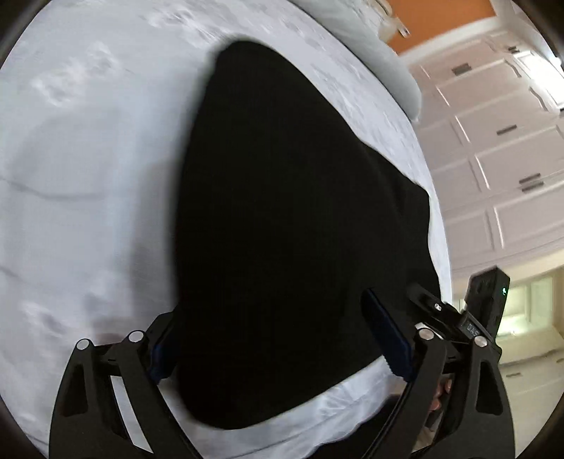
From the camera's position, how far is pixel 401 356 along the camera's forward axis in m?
0.064

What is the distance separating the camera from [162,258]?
10.3 centimetres

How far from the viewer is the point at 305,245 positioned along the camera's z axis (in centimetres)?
15.1

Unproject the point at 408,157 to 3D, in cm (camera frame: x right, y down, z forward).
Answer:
(37.9, -21.3, 53.7)

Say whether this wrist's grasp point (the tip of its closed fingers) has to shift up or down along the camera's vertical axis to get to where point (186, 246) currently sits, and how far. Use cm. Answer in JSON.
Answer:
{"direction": "up", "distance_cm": 2.5}

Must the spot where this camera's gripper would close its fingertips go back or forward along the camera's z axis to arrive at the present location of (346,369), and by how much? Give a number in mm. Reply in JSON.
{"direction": "forward", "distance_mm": 23}

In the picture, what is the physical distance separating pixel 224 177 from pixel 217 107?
6.2cm

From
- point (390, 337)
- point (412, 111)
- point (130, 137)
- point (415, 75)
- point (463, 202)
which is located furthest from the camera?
point (415, 75)

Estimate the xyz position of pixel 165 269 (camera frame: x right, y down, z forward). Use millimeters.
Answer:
(-61, 21, 102)

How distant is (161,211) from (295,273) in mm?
93

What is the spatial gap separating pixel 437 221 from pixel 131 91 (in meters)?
0.818

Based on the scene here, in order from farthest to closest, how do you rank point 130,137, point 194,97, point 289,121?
point 289,121 → point 194,97 → point 130,137

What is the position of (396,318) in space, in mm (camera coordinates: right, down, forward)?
(51, 39, 80)

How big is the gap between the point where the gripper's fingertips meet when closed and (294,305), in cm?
1.9

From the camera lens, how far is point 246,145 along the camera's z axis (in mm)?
145

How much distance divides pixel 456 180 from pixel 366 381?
5.371 feet

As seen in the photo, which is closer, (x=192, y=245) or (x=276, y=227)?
(x=192, y=245)

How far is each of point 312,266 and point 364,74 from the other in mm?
771

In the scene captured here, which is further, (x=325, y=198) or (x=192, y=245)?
(x=325, y=198)

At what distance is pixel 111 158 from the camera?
0.304ft

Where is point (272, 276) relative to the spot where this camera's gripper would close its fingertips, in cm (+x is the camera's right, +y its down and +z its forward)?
(-0.5, -0.5, 0.4)

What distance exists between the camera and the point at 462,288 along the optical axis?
1077 millimetres

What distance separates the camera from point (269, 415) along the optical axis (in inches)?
4.25

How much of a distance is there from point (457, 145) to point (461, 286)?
3.468ft

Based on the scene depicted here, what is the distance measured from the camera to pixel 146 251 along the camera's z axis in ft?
0.321

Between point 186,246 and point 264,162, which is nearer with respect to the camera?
point 186,246

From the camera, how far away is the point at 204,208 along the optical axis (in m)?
0.121
